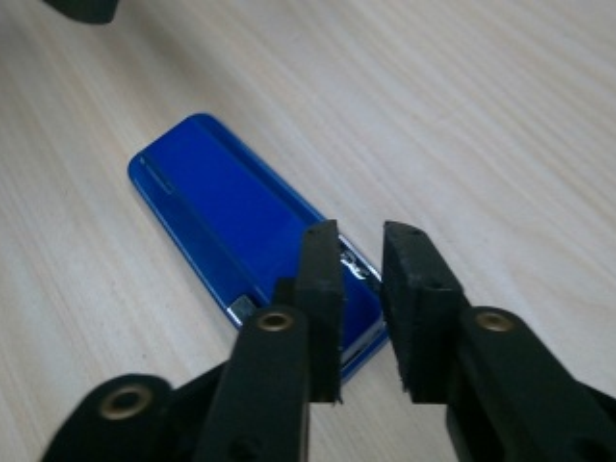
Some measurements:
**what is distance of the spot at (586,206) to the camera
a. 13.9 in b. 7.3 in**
b

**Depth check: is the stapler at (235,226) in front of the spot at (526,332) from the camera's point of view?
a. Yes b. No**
b

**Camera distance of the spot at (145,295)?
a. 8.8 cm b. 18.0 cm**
b

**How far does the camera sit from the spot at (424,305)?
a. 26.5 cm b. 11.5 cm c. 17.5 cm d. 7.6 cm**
d

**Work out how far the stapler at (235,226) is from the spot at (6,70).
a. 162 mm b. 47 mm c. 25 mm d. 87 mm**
a

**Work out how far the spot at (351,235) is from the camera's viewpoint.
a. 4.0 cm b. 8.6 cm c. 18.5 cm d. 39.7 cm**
c

